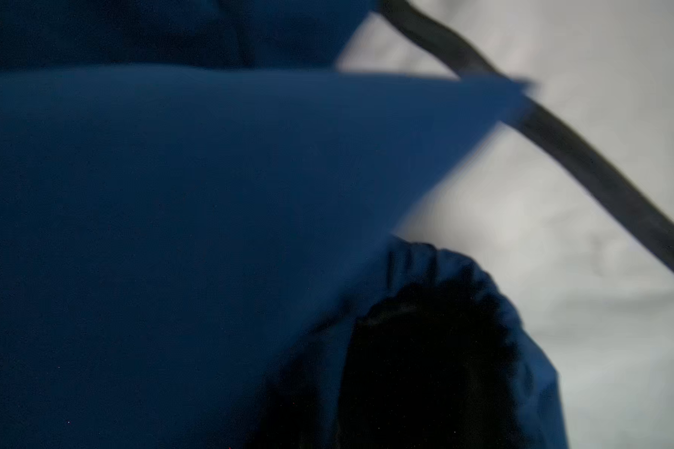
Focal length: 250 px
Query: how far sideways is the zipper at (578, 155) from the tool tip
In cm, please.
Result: 9.9 right
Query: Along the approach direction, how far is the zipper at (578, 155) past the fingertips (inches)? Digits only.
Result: 1.3
